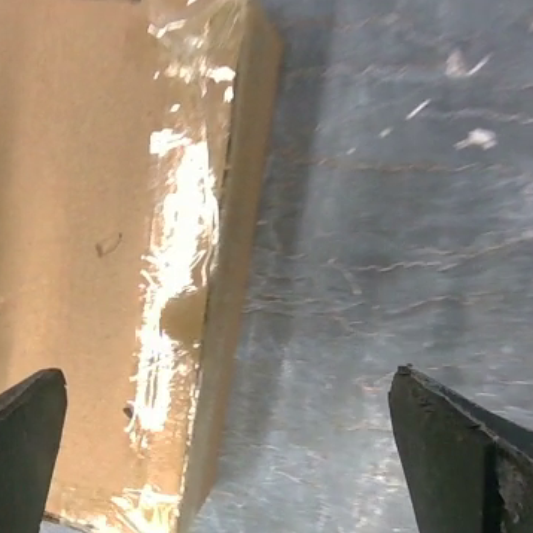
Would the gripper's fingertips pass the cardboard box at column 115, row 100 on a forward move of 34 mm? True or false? false
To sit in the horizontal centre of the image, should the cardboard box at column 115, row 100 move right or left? right
